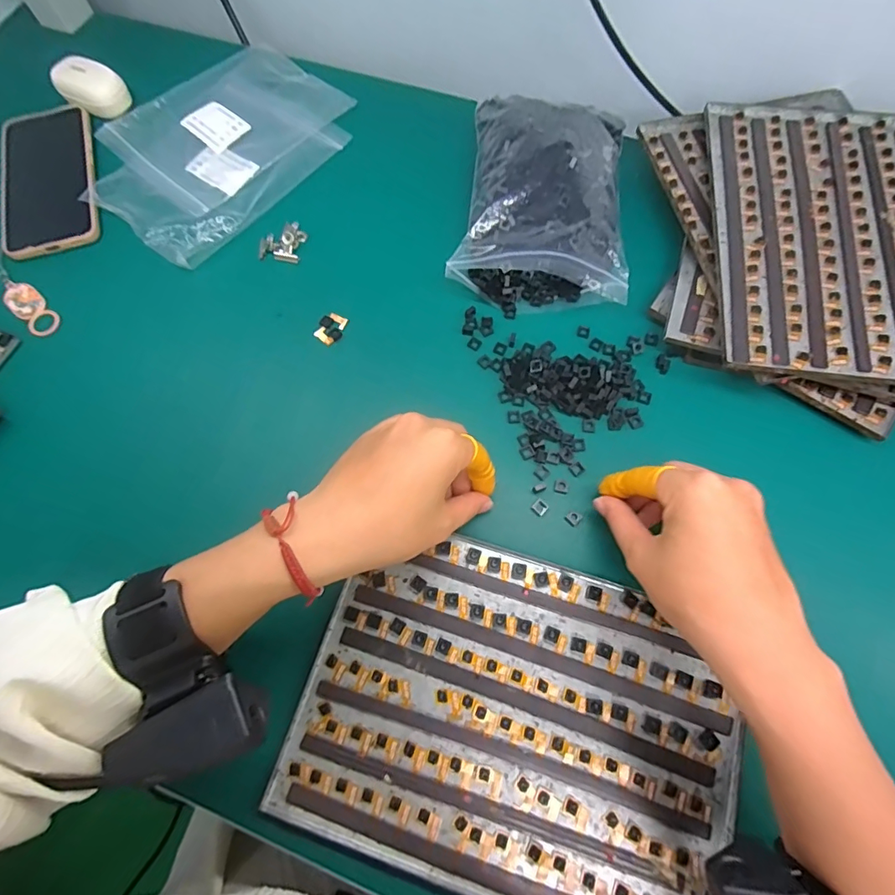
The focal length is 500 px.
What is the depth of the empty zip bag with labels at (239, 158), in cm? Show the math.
Edge pixels: (122, 219), (304, 70)
Physical size ≈ 21.7 cm
Apparent size = √((304 - 122)² + (219 - 70)²) = 235 px
Depth = focal length · physical size / apparent size = 500 · 21.7 / 235 = 46.2 cm
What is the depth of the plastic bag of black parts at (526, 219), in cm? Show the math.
Edge pixels: (513, 95), (513, 317)
Physical size ≈ 17.5 cm
Apparent size = 317 - 95 = 222 px
Depth = focal length · physical size / apparent size = 500 · 17.5 / 222 = 39.4 cm
